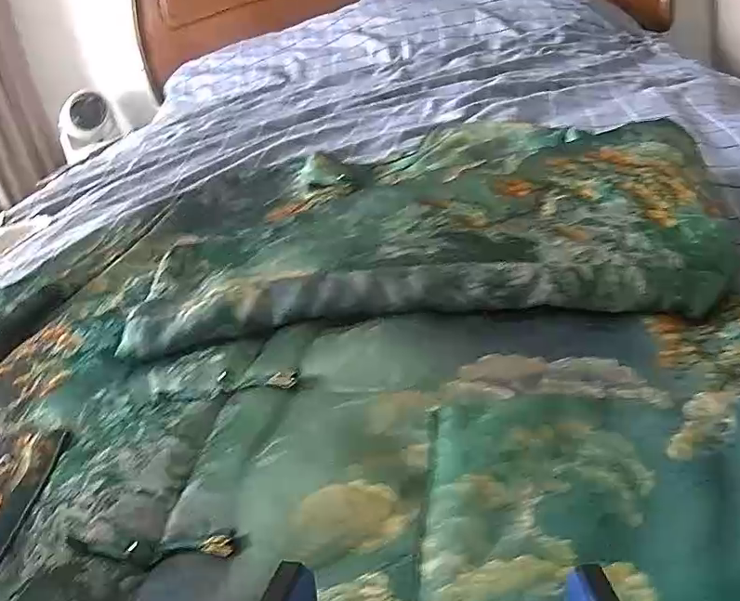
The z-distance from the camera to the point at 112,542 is 7.5 inches.
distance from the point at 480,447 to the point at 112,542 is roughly 5.6 inches
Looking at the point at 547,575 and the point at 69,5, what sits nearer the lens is the point at 547,575.
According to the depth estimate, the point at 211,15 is 69.0 inches from the camera.
